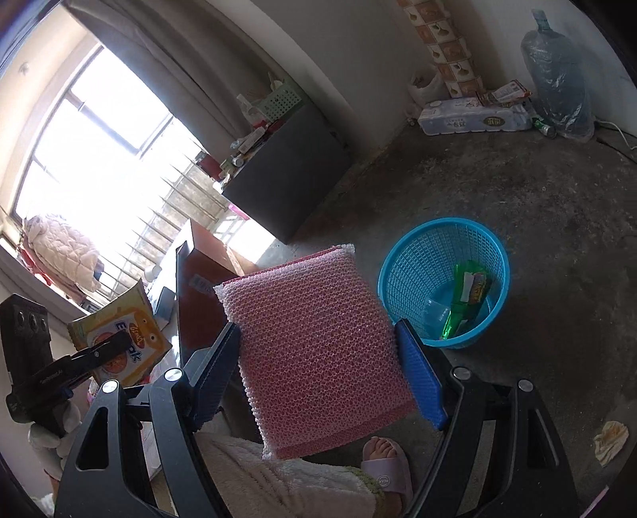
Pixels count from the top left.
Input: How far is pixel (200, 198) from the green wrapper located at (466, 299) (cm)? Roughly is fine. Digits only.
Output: 238
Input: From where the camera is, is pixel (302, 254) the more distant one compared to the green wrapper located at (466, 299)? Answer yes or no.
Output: yes
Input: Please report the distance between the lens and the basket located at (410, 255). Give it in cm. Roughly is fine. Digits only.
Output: 50
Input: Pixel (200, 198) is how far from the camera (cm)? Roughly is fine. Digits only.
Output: 215
